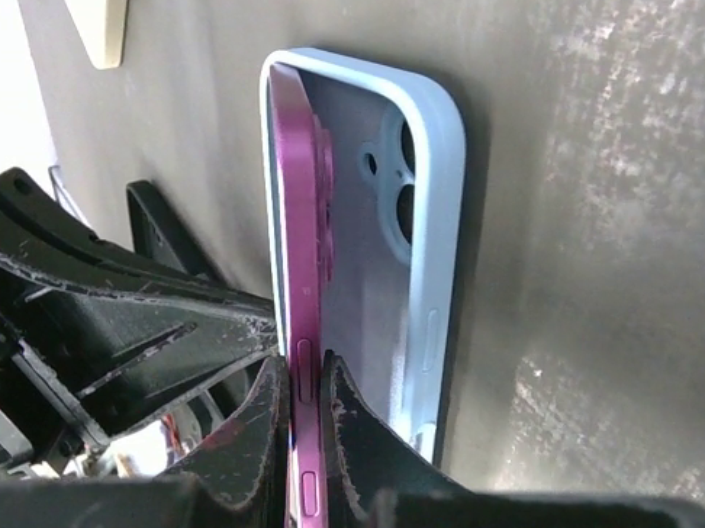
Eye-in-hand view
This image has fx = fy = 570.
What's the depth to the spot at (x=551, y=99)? Approximately 10.3 cm
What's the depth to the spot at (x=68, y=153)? Approximately 50.4 cm
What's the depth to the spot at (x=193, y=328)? Approximately 20.3 cm
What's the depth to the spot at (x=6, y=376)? Approximately 18.9 cm
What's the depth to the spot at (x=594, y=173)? Approximately 10.1 cm
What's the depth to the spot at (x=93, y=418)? Approximately 19.8 cm
